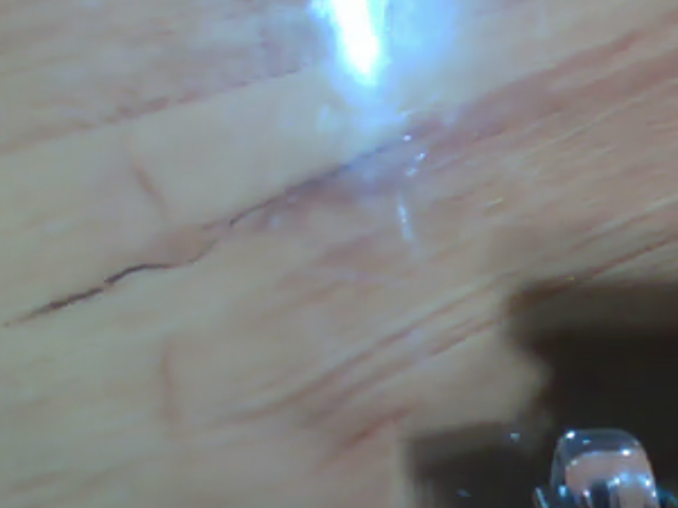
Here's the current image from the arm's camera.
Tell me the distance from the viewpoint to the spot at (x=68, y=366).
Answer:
That's 393 millimetres.
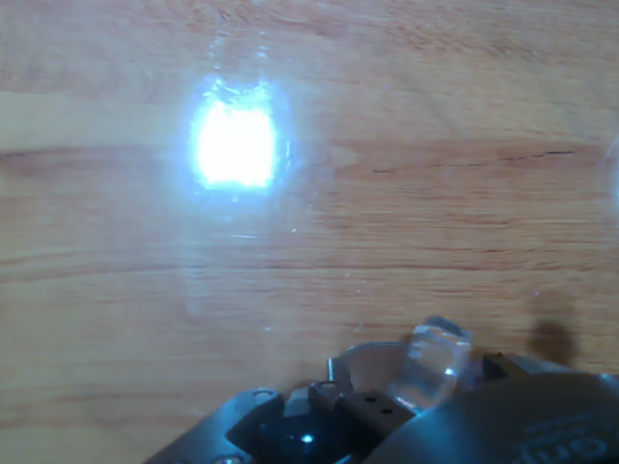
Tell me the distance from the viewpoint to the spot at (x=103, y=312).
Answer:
That's 361 millimetres.
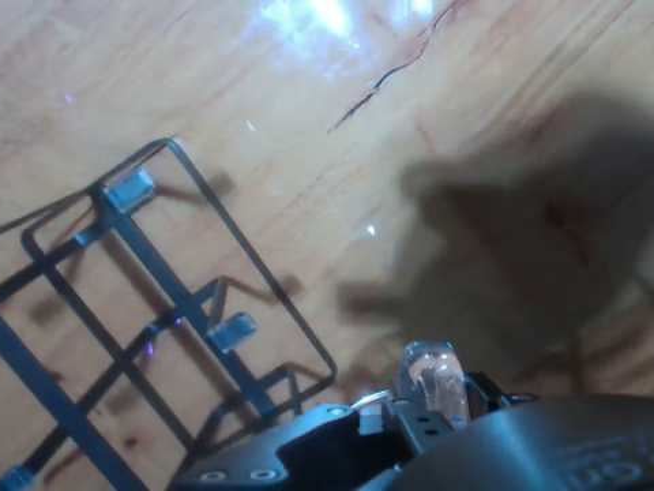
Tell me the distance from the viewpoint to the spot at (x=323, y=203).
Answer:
That's 409 millimetres.
